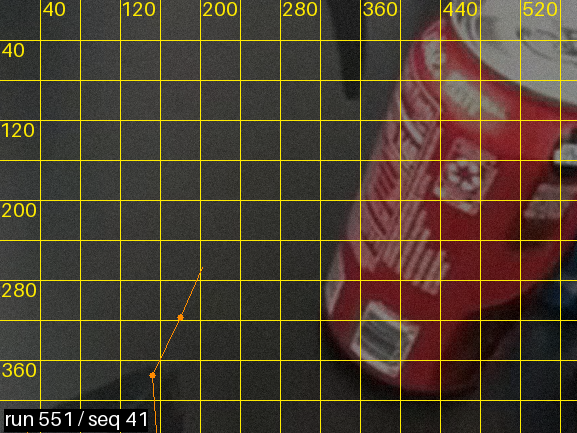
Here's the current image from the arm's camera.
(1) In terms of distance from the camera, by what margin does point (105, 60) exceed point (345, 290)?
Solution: ~4.0 inches.
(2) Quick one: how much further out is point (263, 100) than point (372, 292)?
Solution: ~4.6 inches.
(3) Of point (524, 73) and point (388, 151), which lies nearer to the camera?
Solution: Point (524, 73).
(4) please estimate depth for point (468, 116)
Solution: ~8.7 inches.
